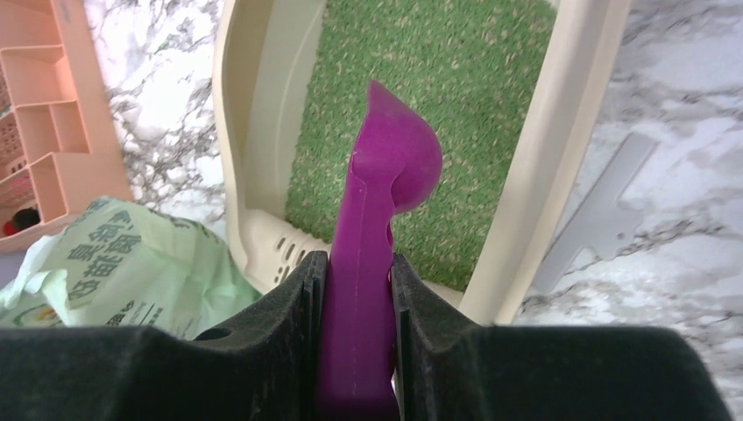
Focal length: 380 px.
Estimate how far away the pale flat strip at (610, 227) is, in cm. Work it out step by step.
Real size ≈ 4.9 cm
Edges: (579, 206), (630, 241)
Size in the image = √((630 - 579)² + (241 - 206)²) = 62 px
Depth = focal length × real size / size in the image = 380 × 4.9 / 62 = 30.0 cm
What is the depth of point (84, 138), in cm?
54.5
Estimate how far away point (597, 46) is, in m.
0.23
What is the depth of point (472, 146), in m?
0.34
